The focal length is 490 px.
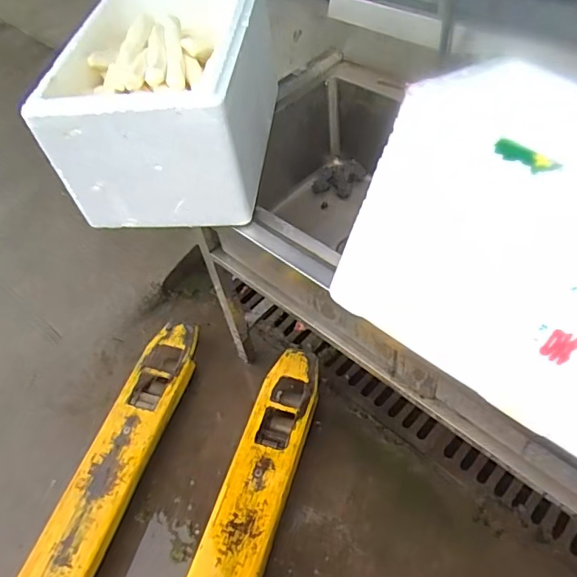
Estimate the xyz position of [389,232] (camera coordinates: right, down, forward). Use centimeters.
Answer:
(9.8, -5.4, 47.3)

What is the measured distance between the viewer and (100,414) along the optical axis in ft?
4.870

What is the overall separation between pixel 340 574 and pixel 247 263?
750 mm

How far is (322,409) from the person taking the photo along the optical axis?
1399mm

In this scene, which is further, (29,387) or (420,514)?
(29,387)

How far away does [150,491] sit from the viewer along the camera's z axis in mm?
1289

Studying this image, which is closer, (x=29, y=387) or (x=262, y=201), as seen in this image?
(x=262, y=201)

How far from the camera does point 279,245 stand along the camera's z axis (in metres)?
0.835

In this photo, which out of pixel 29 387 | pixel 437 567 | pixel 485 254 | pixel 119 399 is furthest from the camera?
pixel 29 387

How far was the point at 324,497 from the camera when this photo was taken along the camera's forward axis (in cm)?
123.1

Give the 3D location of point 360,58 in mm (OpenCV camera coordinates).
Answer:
(170, -542, 1166)

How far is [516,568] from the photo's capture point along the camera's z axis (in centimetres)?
110.7

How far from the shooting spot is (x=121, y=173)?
30.57 inches

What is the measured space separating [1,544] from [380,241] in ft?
4.081

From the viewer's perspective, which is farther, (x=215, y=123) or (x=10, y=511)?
(x=10, y=511)

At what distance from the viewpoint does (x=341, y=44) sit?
3.849ft

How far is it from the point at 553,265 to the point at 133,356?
1415 mm

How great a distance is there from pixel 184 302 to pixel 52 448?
1.892 ft

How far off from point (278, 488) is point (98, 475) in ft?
1.450

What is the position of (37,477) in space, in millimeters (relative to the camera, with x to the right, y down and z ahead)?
(-655, 493, 1311)

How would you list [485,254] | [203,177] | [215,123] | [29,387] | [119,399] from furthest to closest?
[29,387] > [119,399] > [203,177] > [215,123] > [485,254]

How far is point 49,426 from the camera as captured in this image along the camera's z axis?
1.453m

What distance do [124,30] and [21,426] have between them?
1.112 metres
